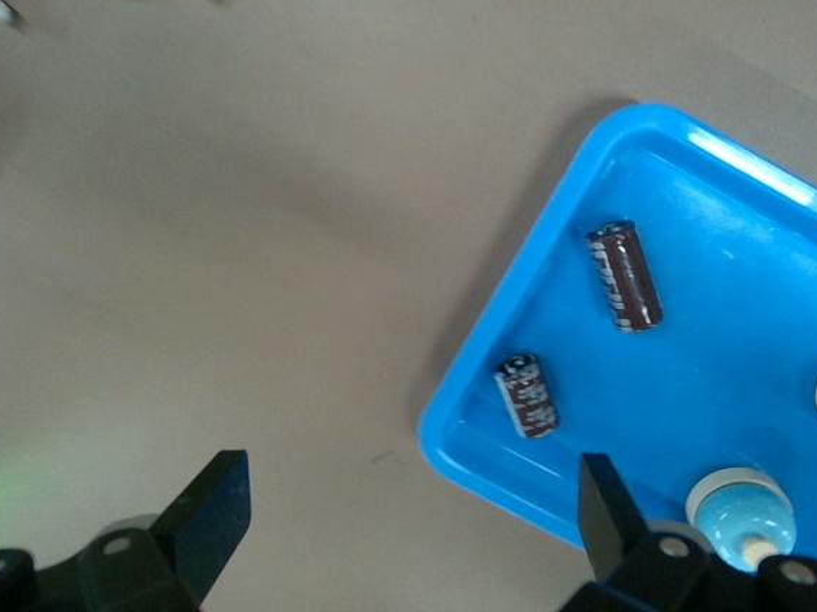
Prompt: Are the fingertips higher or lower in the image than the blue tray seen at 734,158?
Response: lower

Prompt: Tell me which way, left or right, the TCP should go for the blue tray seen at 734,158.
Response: right

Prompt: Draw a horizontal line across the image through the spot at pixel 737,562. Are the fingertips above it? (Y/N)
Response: Y

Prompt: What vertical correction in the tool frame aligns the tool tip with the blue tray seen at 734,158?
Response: up 11.0 centimetres

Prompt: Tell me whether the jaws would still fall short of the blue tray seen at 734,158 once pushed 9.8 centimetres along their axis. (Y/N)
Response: Y

